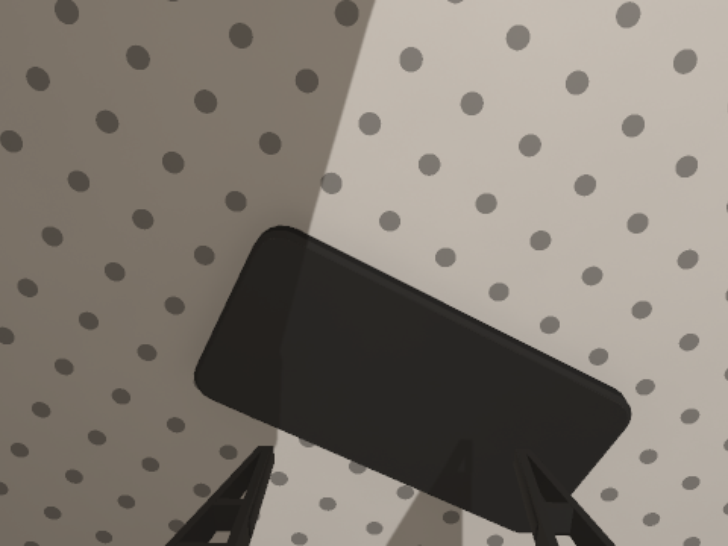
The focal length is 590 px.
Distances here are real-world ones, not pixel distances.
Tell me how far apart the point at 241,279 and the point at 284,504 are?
0.100 m

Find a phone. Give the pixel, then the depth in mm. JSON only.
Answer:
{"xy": [401, 379], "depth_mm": 203}

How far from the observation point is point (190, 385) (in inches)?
8.60

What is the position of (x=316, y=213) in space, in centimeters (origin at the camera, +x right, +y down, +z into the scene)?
(-1.5, -1.9, 19.1)

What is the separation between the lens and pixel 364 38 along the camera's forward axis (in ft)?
0.560

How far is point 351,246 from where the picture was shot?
195 millimetres

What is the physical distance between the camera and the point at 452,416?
0.679 ft

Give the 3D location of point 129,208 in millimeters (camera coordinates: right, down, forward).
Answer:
(-75, -21, 195)

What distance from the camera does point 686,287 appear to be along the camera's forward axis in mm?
192

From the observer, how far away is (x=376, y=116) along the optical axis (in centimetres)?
17.9

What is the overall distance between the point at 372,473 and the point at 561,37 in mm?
167

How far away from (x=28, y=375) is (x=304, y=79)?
0.481 feet

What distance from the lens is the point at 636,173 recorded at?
7.07 inches

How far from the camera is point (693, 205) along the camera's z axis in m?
0.182
